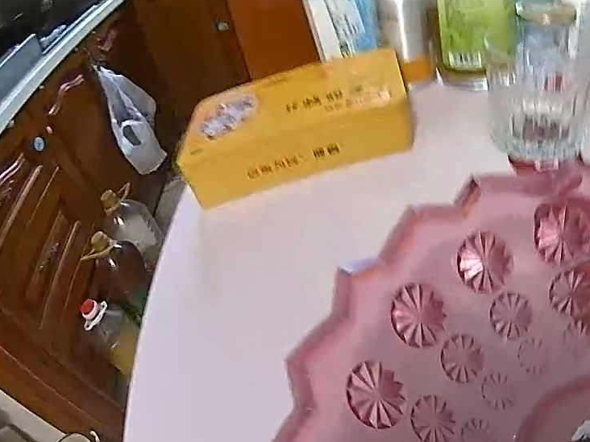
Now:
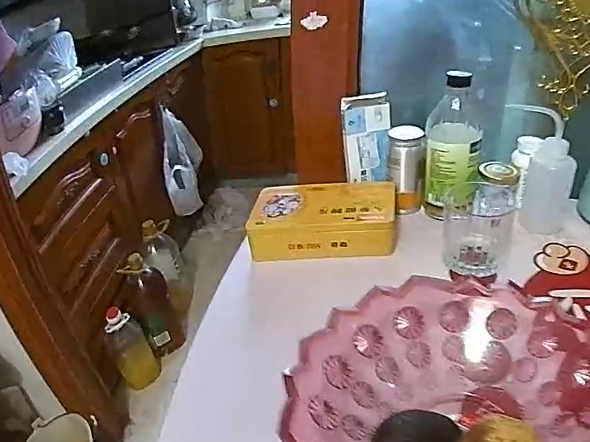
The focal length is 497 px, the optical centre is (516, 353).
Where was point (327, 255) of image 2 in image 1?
[311, 171]
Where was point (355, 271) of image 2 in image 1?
[359, 186]
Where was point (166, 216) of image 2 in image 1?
[126, 180]
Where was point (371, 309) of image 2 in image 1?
[411, 253]
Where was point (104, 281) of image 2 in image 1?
[71, 274]
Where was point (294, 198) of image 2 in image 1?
[245, 102]
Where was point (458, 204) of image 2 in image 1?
[498, 59]
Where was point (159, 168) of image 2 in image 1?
[109, 133]
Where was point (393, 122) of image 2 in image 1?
out of view
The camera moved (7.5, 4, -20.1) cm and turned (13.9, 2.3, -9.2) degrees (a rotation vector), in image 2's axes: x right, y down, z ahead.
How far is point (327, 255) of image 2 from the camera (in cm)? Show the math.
Match in image 1: (311, 171)
Lens distortion: too large to triangulate
Depth ≈ 55.7 cm
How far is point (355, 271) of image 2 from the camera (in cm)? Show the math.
Match in image 1: (359, 186)
Lens distortion: too large to triangulate
Depth ≈ 55.0 cm
